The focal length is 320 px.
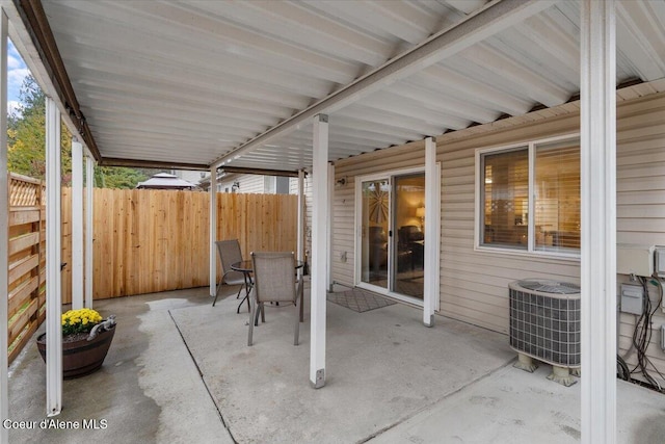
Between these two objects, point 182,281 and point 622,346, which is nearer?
point 622,346

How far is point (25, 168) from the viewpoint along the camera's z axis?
7.23m

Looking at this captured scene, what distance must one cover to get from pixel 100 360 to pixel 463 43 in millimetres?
3842

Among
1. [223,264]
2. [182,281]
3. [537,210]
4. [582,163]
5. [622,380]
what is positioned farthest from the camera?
[182,281]

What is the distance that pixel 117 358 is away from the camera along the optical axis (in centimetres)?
328

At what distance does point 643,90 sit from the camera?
2760 millimetres

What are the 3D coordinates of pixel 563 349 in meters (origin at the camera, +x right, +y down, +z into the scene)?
(1.99, 1.10, 2.80)

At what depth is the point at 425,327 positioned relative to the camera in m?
4.21

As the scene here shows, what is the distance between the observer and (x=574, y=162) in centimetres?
340

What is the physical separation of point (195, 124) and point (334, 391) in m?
3.07

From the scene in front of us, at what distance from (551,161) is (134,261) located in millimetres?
6555

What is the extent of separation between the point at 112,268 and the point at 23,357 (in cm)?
254

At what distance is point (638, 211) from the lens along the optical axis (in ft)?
9.48

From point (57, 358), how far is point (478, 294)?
4321 millimetres

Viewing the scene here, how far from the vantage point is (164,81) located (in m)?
2.50

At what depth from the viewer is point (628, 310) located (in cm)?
290

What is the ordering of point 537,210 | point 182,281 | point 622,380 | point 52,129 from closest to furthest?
point 52,129 < point 622,380 < point 537,210 < point 182,281

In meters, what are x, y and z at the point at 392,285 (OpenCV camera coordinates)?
(1.03, 1.09, 5.60)

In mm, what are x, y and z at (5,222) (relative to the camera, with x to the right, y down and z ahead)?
(-1376, 0, 1366)

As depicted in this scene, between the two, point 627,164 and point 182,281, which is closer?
point 627,164

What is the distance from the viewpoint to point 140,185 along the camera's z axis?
9.72 meters

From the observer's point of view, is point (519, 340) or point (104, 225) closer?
point (519, 340)

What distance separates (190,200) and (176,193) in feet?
0.92
